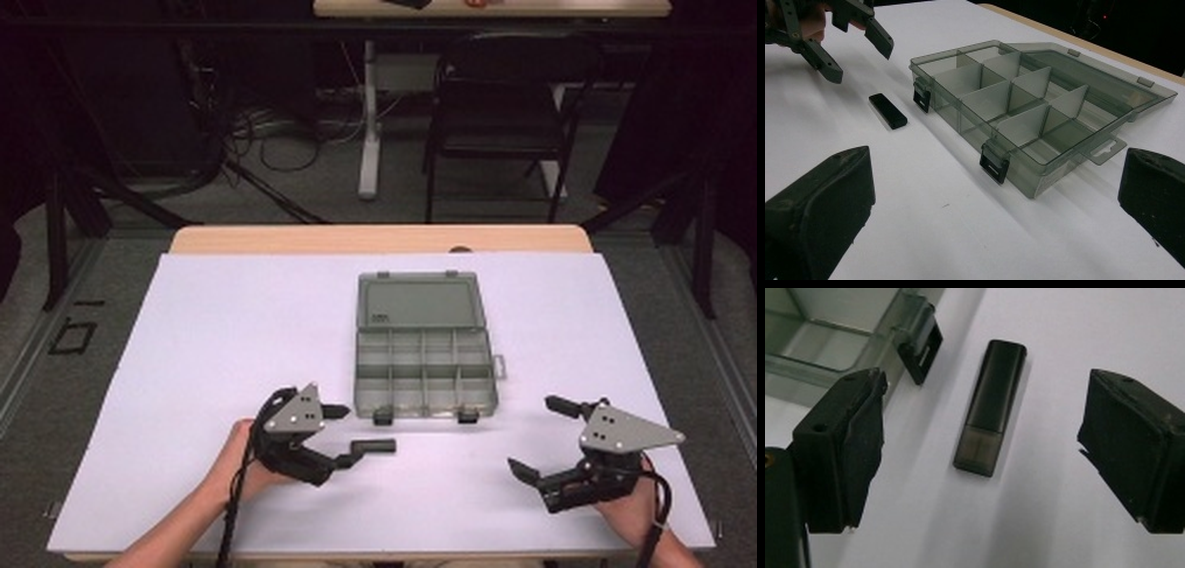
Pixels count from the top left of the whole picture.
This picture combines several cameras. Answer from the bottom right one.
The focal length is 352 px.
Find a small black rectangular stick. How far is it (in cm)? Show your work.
Position in the image: (990, 408)
Opposite edges: (971, 401), (1010, 412)
Apparent size = sqrt((1010 - 971)**2 + (412 - 401)**2) = 41 px
Real size ~ 1.7 cm
Depth = focal length * real size / apparent size = 352 * 1.7 / 41 = 14.6 cm
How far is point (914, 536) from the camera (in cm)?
12.6
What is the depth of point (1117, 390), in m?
0.08
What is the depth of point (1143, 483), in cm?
7.4
